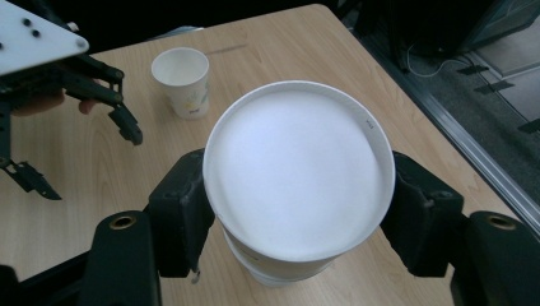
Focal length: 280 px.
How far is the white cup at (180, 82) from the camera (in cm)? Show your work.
Physical size ~ 9.4 cm
Edge pixels: (180, 47), (180, 116)
Size in the image = 116 - 47 = 69 px
Distance from the camera = focal length * physical size / size in the image = 280 * 9.4 / 69 = 38.1 cm
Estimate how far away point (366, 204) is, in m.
0.079
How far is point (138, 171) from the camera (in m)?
0.366
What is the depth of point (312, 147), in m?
0.087
